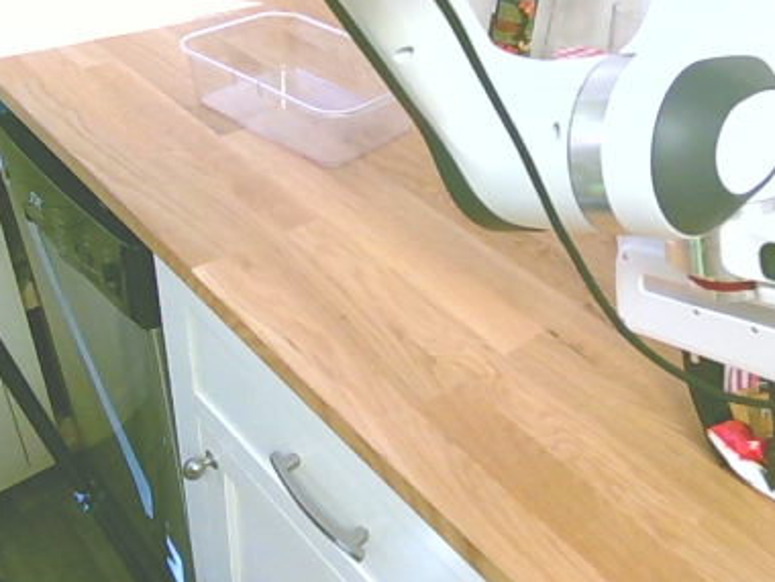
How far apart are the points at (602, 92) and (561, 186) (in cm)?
5.1
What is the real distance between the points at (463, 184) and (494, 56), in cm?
7.3
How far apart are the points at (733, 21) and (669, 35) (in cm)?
3.7
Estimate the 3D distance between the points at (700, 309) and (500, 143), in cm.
19.8
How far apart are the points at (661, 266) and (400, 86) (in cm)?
23.4
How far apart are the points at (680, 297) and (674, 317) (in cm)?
1.8
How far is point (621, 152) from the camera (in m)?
0.373
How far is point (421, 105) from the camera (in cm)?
42.1
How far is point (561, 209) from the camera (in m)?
0.416
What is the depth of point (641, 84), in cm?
37.1
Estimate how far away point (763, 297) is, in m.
0.475
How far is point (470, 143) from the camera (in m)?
0.435
